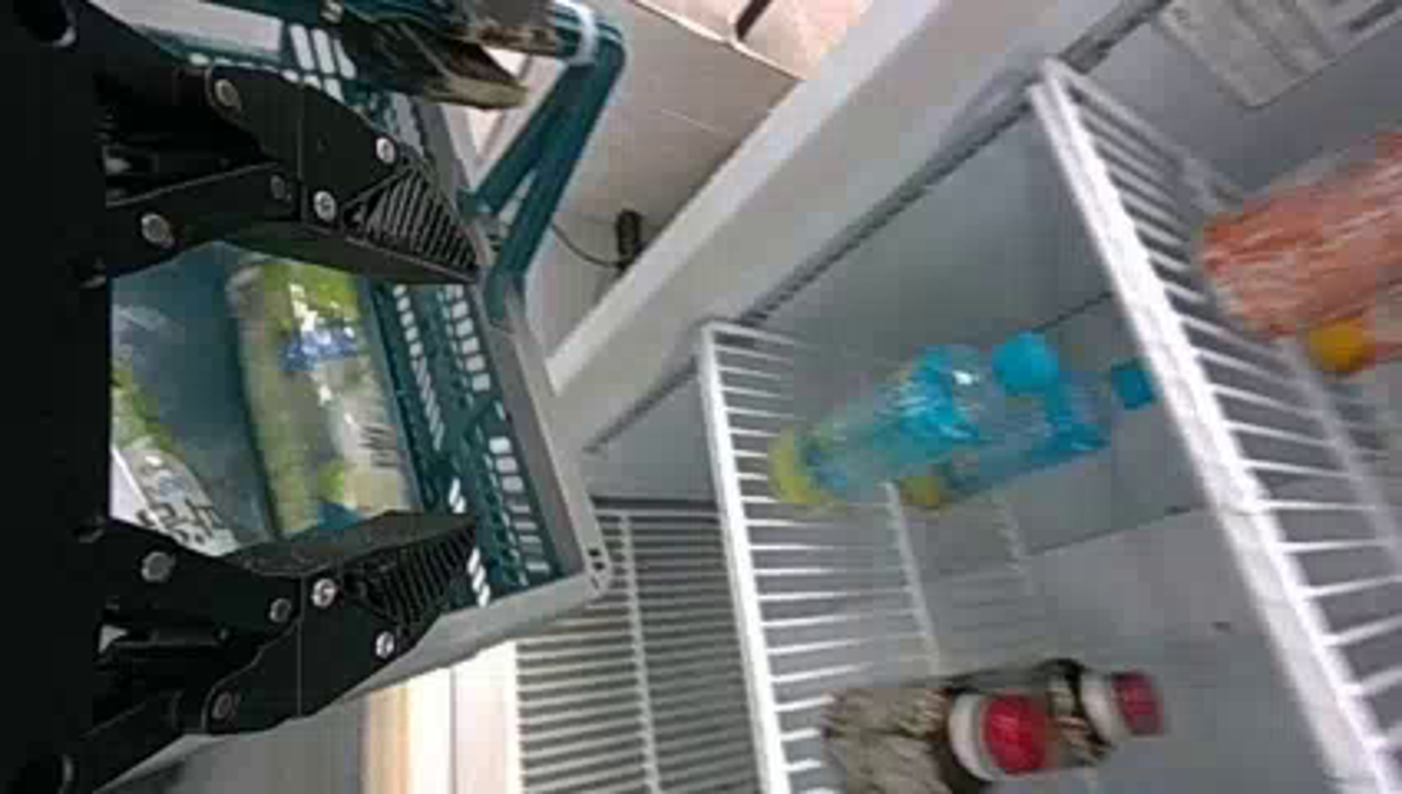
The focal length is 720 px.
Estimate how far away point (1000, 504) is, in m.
0.698
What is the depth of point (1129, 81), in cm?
38.6
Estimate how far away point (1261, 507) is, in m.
0.256
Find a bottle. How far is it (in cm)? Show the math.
Position in the image: (927, 736)
Endpoints: (824, 736), (1049, 736)
Apparent span = 1049 - 824 = 225 px
True span ≈ 13.1 cm
Depth = focal length * true span / apparent span = 720 * 13.1 / 225 = 41.9 cm
